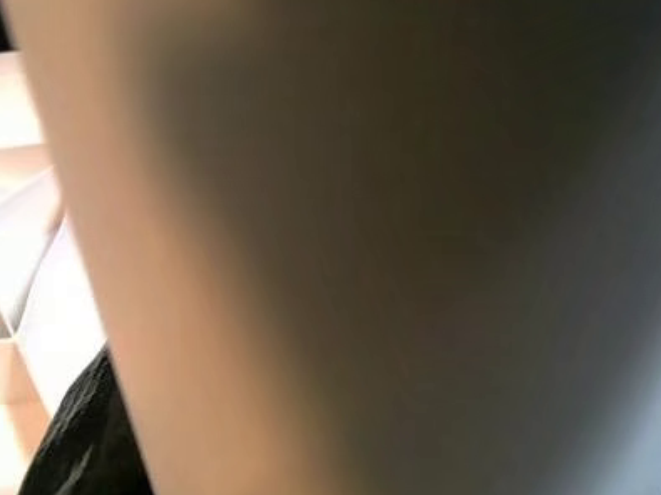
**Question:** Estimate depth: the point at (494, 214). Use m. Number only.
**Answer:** 0.053

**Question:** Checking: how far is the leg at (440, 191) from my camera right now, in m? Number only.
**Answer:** 0.052

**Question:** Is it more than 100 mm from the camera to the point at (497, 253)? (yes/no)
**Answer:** No

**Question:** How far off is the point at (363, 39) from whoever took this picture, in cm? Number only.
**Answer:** 4.7

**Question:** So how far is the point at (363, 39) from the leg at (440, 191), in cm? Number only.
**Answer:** 1.3

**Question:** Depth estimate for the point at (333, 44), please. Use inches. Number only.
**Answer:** 1.9

